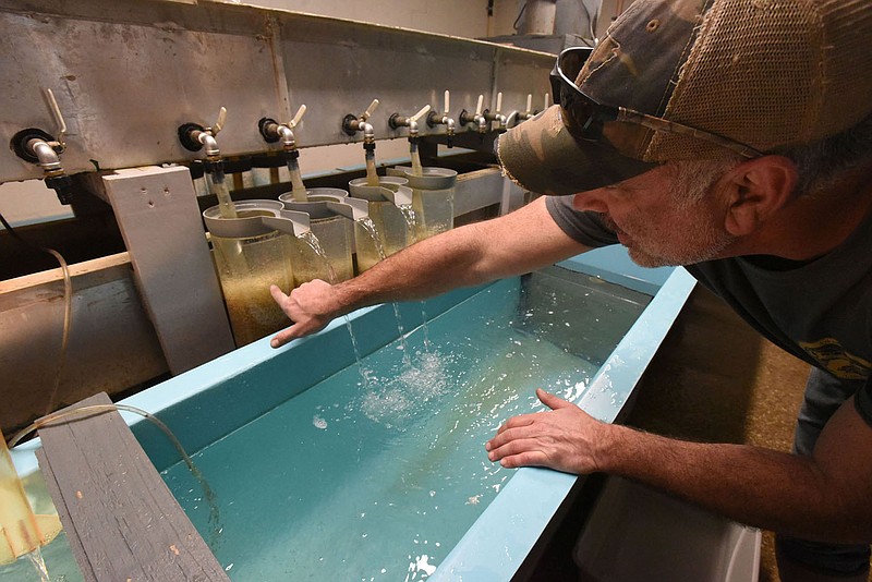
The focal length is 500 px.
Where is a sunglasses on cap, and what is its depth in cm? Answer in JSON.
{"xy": [600, 112], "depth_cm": 33.5}
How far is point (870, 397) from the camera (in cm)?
36.5
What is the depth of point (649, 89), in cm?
31.7
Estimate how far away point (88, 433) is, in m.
0.417
